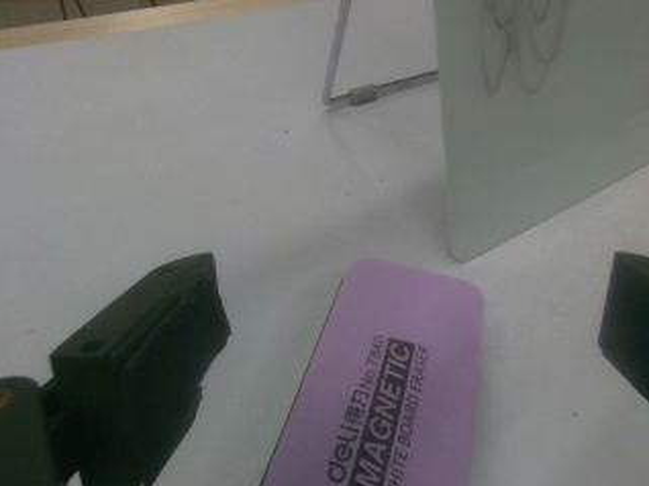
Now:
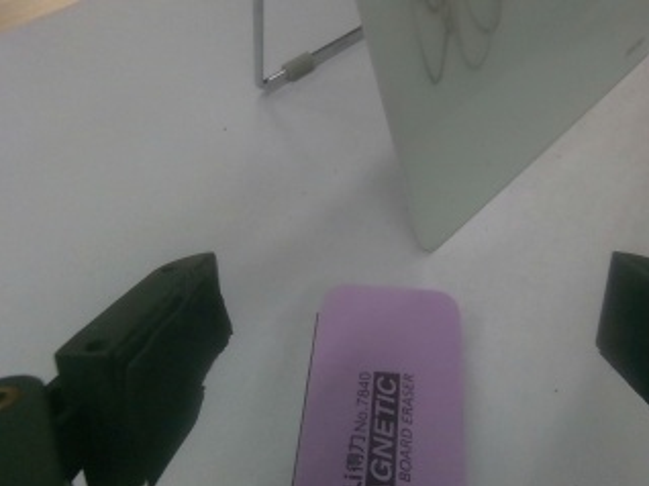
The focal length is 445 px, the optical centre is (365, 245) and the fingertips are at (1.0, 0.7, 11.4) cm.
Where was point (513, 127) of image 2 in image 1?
[559, 163]
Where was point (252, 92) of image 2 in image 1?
[317, 107]
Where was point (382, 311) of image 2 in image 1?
[407, 287]
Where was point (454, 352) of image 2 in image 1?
[473, 336]
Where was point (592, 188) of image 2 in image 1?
[631, 238]
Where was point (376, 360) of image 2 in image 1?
[393, 329]
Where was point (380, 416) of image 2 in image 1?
[388, 378]
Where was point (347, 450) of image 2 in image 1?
[349, 402]
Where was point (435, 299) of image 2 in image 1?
[461, 286]
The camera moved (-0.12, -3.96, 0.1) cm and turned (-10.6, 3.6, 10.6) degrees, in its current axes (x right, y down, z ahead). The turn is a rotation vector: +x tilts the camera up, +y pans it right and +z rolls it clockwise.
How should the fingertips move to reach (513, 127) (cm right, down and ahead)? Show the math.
Match in image 1: (559, 163)
Lens distortion: small
Corrected for the turn = (559, 163) rotated by (10.6, -3.6, -10.6) degrees = (511, 44)
Shift in y = 44 − 127 = -83 px
Pixels from centre = 44 − 245 = -201 px
Depth = (focal length × move down − pixels from centre × move ahead) ÷ shift = (445 × (-3.96) − (-201) × 0.1) ÷ (-83) = (-1762.2 − (-20.1)) ÷ (-83) = -1742.1 ÷ (-83) = 21.0 cm
Right of the camera = (x − centre x) × depth ÷ focal length = (513 − 365) × 21.0 ÷ 445 = 7.0 cm
Down from the camera = (y − centre y) × depth ÷ focal length = (127 − 245) × 21.0 ÷ 445 = -5.6 cm
Offset = (right, down, depth) − fingertips = (7.0, -5.6, 21.0) − (1.0, 0.7, 11.4) = (6.0, -6.3, 9.6) cm
If I closed now, would that point be between the fingertips? no
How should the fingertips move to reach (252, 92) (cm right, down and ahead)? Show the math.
Match in image 1: (317, 107)
Lens distortion: small
Corrected for the turn = (317, 107) rotated by (10.6, -3.6, -10.6) degrees = (249, 24)
Shift in y = 24 − 92 = -68 px
Pixels from centre = 24 − 245 = -221 px
Depth = (focal length × move down − pixels from centre × move ahead) ÷ shift = (445 × (-3.96) − (-221) × 0.1) ÷ (-68) = (-1762.2 − (-22.1)) ÷ (-68) = -1740.1 ÷ (-68) = 25.6 cm
Right of the camera = (x − centre x) × depth ÷ focal length = (252 − 365) × 25.6 ÷ 445 = -6.5 cm
Down from the camera = (y − centre y) × depth ÷ focal length = (92 − 245) × 25.6 ÷ 445 = -8.8 cm
Offset = (right, down, depth) − fingertips = (-6.5, -8.8, 25.6) − (1.0, 0.7, 11.4) = (-7.5, -9.5, 14.2) cm
If I closed now, would that point be between the fingertips? no
